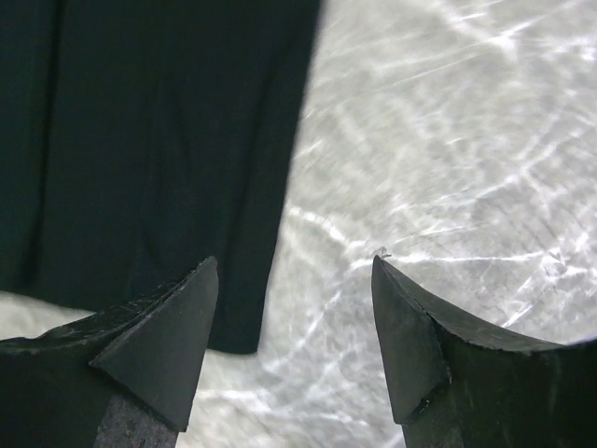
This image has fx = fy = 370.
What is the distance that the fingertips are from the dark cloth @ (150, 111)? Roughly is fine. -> approximately 169 mm
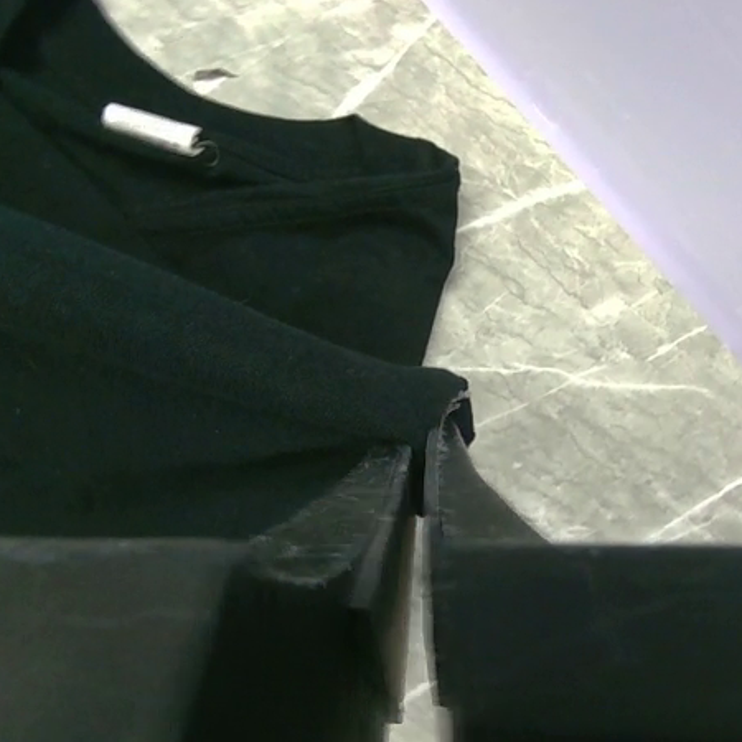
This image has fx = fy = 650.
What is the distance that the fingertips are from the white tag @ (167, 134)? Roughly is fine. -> approximately 153 mm
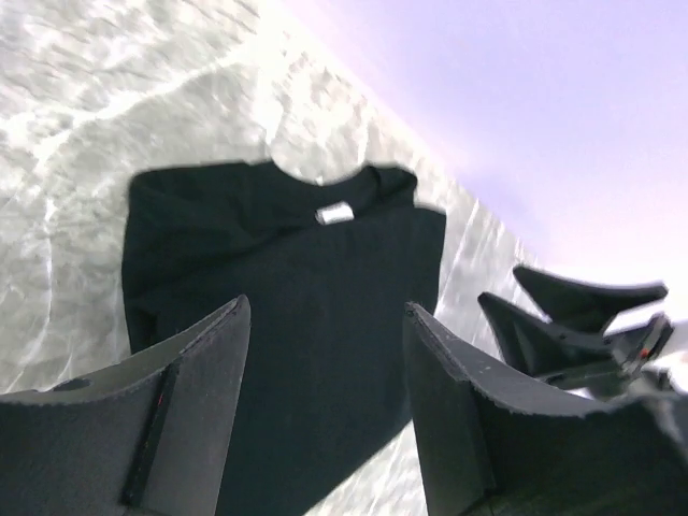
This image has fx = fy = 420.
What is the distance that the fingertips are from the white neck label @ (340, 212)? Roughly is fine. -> approximately 221 mm
